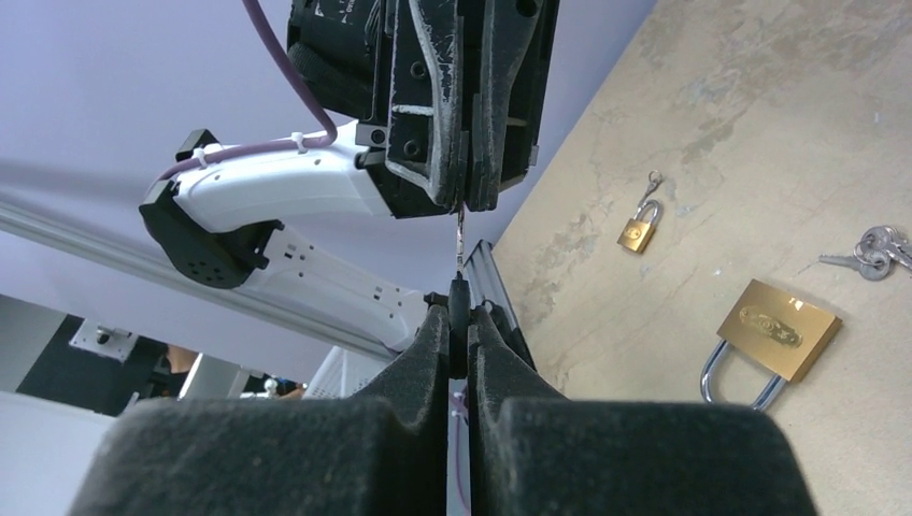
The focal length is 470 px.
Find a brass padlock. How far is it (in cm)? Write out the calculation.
Location: (635, 237)
Edges: (629, 248), (655, 200)
Apparent size = √((655 − 629)² + (248 − 200)²) = 55 px
Real size ≈ 6.0 cm
Distance from the camera = focal length × real size / apparent size = 470 × 6.0 / 55 = 51.3 cm
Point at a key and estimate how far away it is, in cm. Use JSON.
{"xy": [872, 273], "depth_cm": 29.1}
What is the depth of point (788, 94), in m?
0.401
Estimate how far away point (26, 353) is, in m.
1.058
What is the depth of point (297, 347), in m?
1.080
